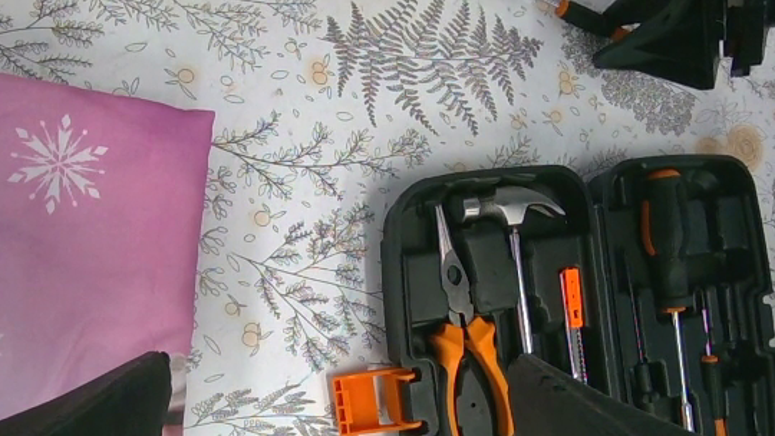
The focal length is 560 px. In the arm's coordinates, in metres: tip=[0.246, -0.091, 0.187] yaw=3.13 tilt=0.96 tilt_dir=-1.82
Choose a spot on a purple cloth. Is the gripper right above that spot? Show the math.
Purple cloth: at (46, 204)
Going straight down, the gripper lands at: (241, 338)
Gap right in the image ≈ -0.094 m
Gap up in the image ≈ 0.063 m
Image right, in the arm's axes = (cos(yaw), sin(yaw)) = (cos(3.13), sin(3.13)) = (-1.000, 0.012)
Image up, in the arm's axes = (-sin(yaw), cos(yaw)) = (-0.012, -1.000)
Move = gap right × image right + gap up × image up = -0.094 × (-1.000, 0.012) + 0.063 × (-0.012, -1.000) = (0.093, -0.064) m
Goal = tip + move = (0.246, -0.091) + (0.093, -0.064) = (0.339, -0.155) m
Length of the move = √(0.093² + (-0.064)²) = 0.113 m
Lined up (within 0.02 m)? 0.113 ≥ 0.02, so no
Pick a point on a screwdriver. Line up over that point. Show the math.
Screwdriver: at (579, 15)
Going straight down, the gripper lands at: (241, 338)
Gap right in the image ≈ 0.229 m
Gap up in the image ≈ 0.225 m
Image right, in the arm's axes = (cos(yaw), sin(yaw)) = (cos(3.13), sin(3.13)) = (-1.000, 0.012)
Image up, in the arm's axes = (-sin(yaw), cos(yaw)) = (-0.012, -1.000)
Move = gap right × image right + gap up × image up = 0.229 × (-1.000, 0.012) + 0.225 × (-0.012, -1.000) = (-0.232, -0.222) m
Goal = tip + move = (0.246, -0.091) + (-0.232, -0.222) = (0.014, -0.313) m
Length of the move = √((-0.232)² + (-0.222)²) = 0.321 m
Lined up before the move (within 0.02 m)? 0.321 ≥ 0.02, so no
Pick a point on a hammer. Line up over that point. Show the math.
Hammer: at (511, 201)
Going straight down, the gripper lands at: (241, 338)
Gap right in the image ≈ 0.163 m
Gap up in the image ≈ 0.085 m
Image right, in the arm's axes = (cos(yaw), sin(yaw)) = (cos(3.13), sin(3.13)) = (-1.000, 0.012)
Image up, in the arm's axes = (-sin(yaw), cos(yaw)) = (-0.012, -1.000)
Move = gap right × image right + gap up × image up = 0.163 × (-1.000, 0.012) + 0.085 × (-0.012, -1.000) = (-0.164, -0.083) m
Goal = tip + move = (0.246, -0.091) + (-0.164, -0.083) = (0.082, -0.174) m
Length of the move = √((-0.164)² + (-0.083)²) = 0.184 m
Lined up before the move (within 0.02 m)? 0.184 ≥ 0.02, so no
